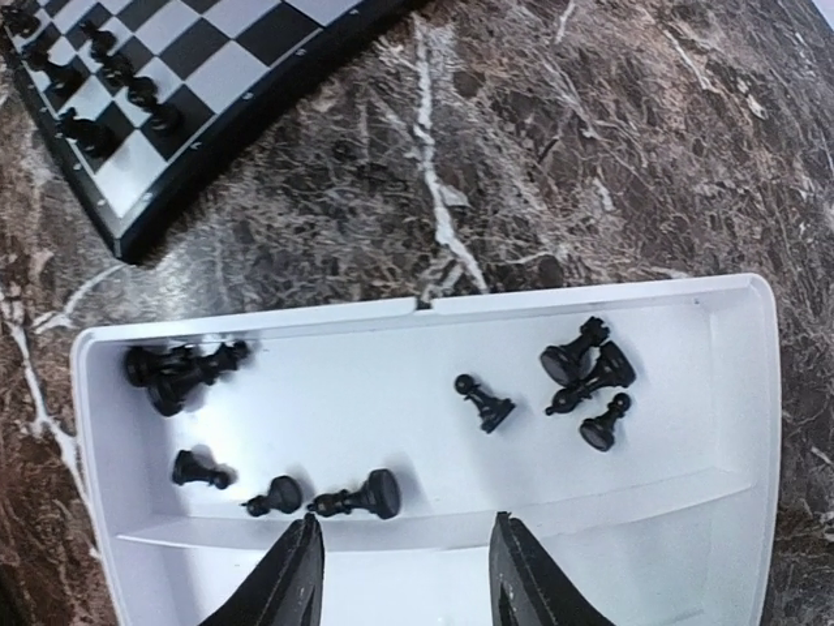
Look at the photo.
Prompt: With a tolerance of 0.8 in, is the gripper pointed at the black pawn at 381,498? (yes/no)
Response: No.

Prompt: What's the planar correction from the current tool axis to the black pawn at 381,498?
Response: Left: 0.4 in, down: 1.5 in.

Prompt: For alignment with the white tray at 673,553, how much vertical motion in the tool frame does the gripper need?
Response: Down: 3.1 in.

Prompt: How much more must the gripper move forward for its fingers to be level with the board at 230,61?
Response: ~5.9 in.

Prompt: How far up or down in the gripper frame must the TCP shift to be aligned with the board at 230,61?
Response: Up: 4.7 in.

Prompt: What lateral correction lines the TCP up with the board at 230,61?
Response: Left: 3.3 in.

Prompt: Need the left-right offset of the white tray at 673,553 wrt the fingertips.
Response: Right: 4.8 in.

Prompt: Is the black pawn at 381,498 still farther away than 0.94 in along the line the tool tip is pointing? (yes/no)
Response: Yes.

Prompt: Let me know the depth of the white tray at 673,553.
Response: ~6.2 in.

